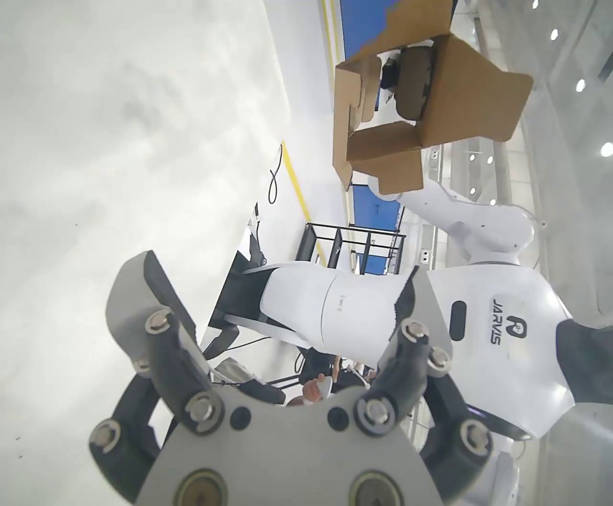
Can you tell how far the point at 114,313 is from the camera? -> That's 0.078 metres.
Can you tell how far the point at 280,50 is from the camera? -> That's 1.596 metres.
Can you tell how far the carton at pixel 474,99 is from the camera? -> That's 0.140 metres.
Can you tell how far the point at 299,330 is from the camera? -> That's 0.572 metres.
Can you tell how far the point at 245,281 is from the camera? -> That's 0.941 metres.
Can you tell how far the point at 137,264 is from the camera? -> That's 0.092 metres.
